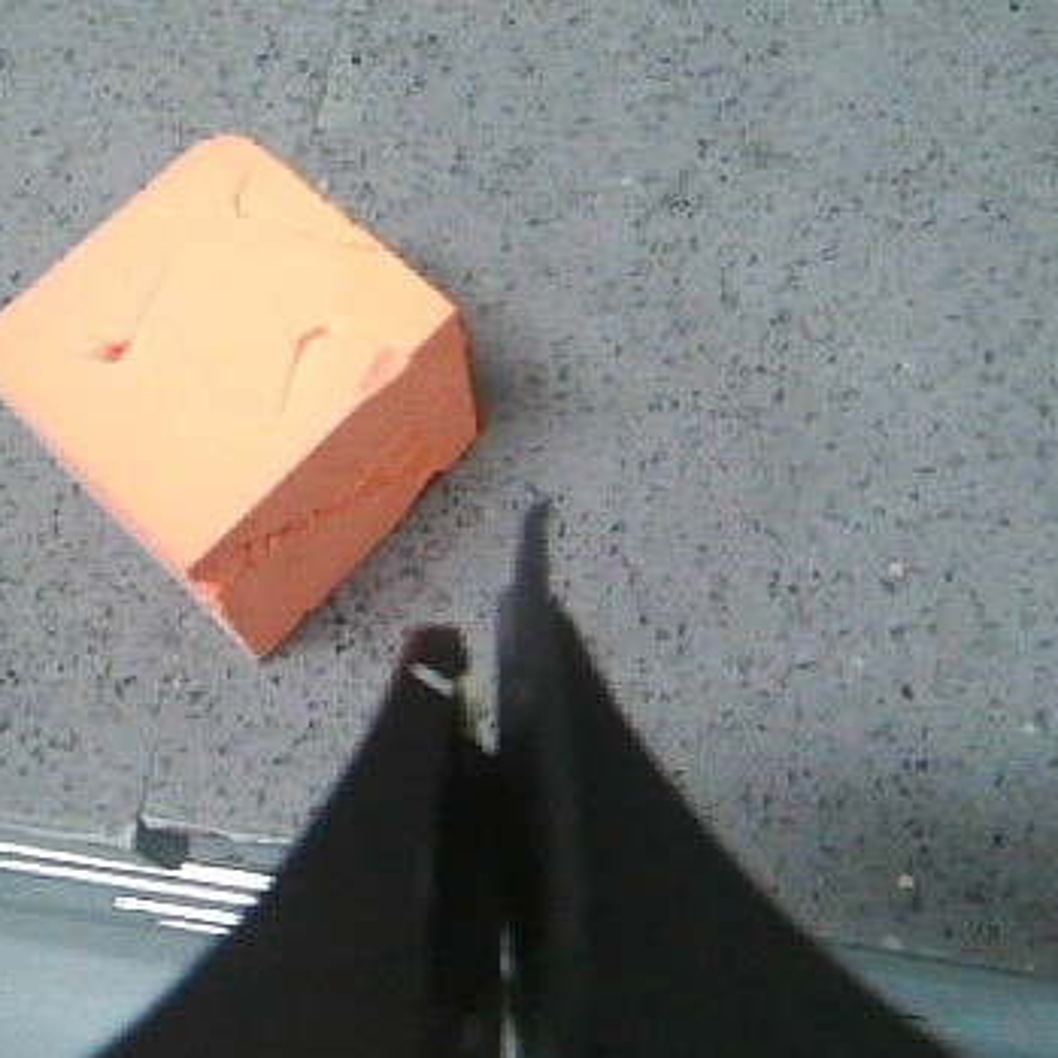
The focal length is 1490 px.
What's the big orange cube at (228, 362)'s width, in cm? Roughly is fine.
About 8 cm, judging by the image.
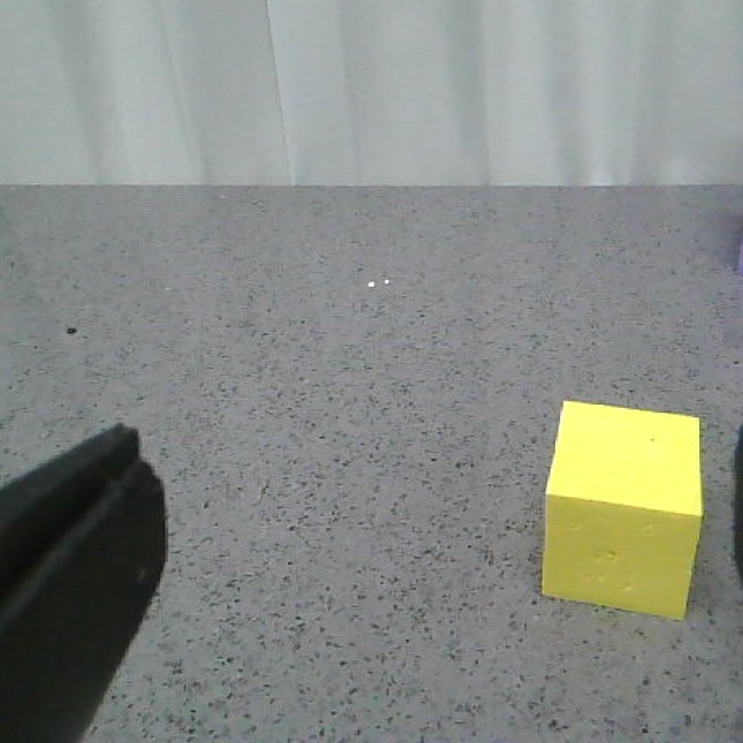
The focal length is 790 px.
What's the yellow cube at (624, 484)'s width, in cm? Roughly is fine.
About 6 cm, judging by the image.
